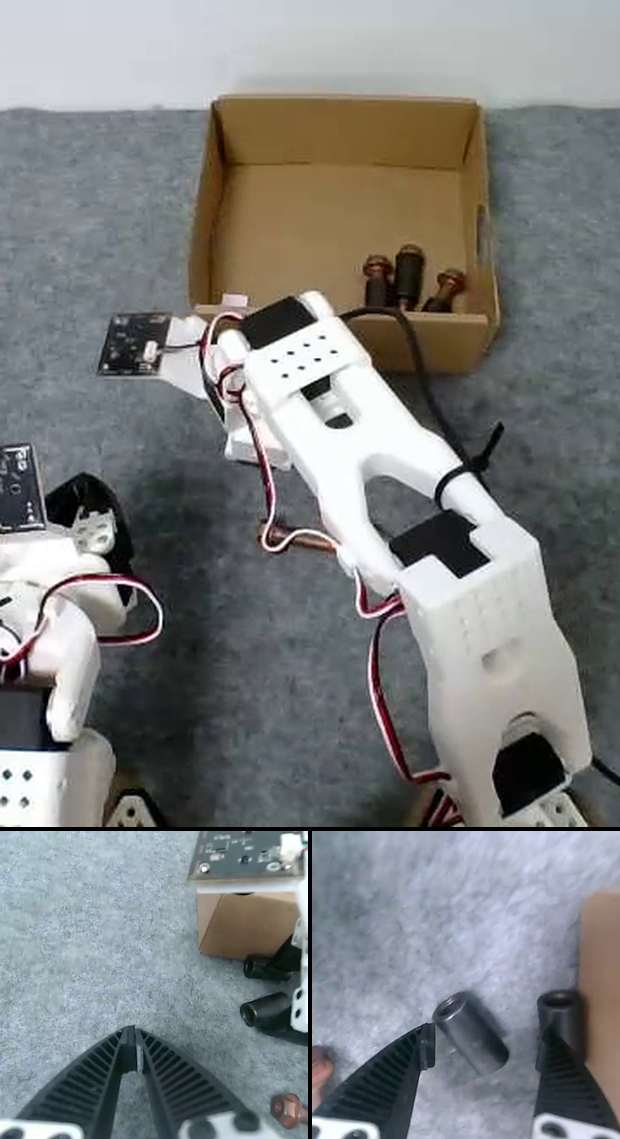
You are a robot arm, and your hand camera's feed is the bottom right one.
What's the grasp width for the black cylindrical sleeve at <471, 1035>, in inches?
About 0.6 inches.

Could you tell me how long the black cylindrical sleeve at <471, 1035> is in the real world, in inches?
About 1.5 inches.

